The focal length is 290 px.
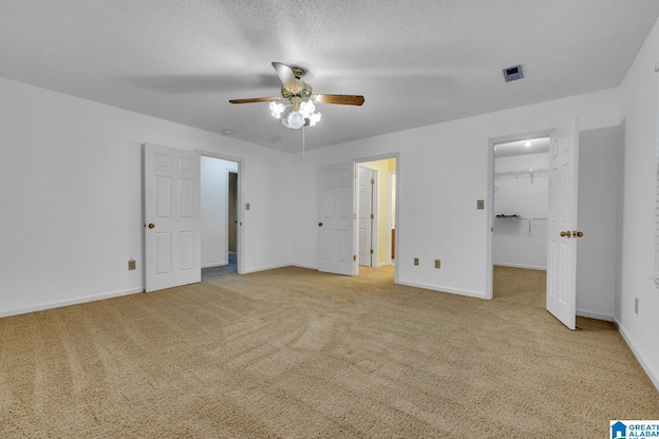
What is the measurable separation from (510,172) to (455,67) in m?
4.79

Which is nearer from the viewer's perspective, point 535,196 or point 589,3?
point 589,3

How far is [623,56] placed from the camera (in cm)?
230

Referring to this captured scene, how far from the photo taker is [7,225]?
291 cm

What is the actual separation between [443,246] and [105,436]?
380cm

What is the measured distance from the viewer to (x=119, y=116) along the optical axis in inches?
143

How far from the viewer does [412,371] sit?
1907 mm

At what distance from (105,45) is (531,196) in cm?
728

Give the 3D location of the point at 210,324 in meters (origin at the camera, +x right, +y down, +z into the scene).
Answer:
(-1.13, 1.00, 2.74)

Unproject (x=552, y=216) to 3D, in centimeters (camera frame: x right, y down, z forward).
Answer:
(242, -3, 306)

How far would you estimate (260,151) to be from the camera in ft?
17.6

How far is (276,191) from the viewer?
5.70m

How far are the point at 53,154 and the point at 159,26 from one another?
2263 mm

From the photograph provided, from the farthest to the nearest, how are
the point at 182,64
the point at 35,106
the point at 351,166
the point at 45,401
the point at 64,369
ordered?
the point at 351,166 > the point at 35,106 > the point at 182,64 > the point at 64,369 > the point at 45,401

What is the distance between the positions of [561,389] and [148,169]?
4.70 m

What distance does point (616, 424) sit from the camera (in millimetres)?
1422

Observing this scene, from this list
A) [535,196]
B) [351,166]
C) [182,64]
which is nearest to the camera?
[182,64]

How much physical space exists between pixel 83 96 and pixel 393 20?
353 centimetres

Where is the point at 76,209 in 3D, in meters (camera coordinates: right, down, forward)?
(-2.93, -0.12, 3.33)

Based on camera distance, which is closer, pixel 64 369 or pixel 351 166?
pixel 64 369

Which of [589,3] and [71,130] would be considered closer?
[589,3]

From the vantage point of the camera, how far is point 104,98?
3.34 m

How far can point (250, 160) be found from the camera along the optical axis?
205 inches
